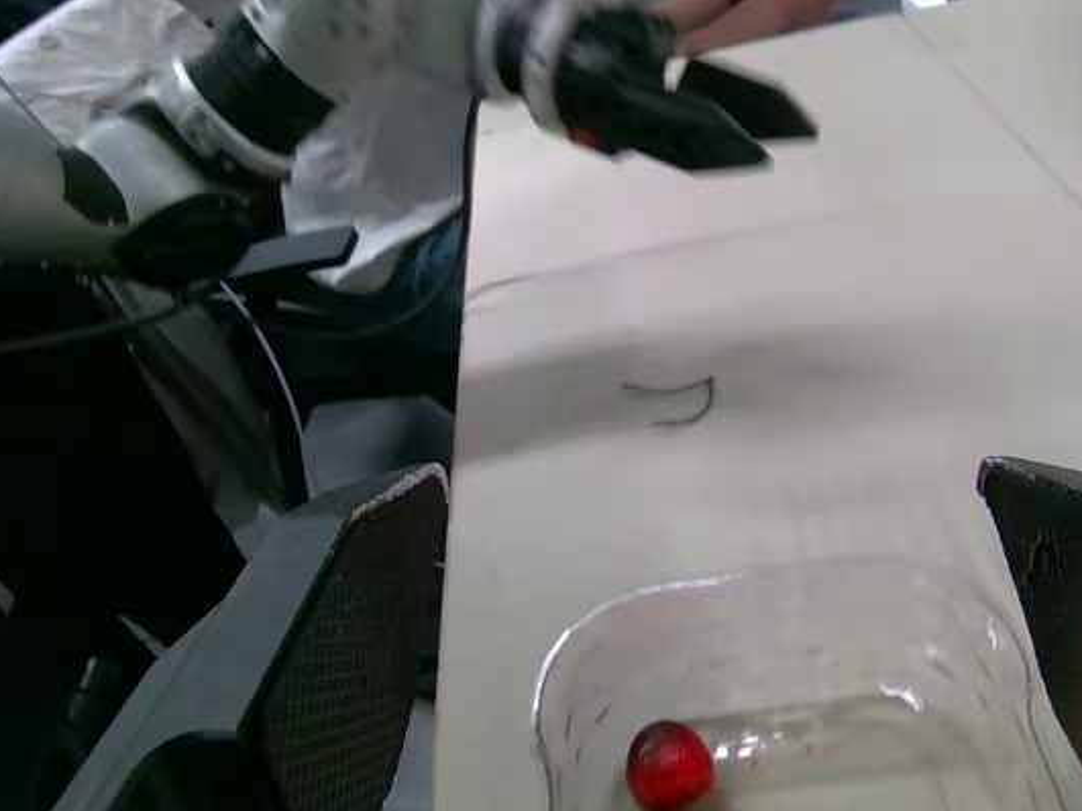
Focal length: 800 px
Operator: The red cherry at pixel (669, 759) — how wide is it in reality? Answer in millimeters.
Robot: 29 millimeters.
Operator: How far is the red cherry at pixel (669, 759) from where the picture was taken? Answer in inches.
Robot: 11 inches.
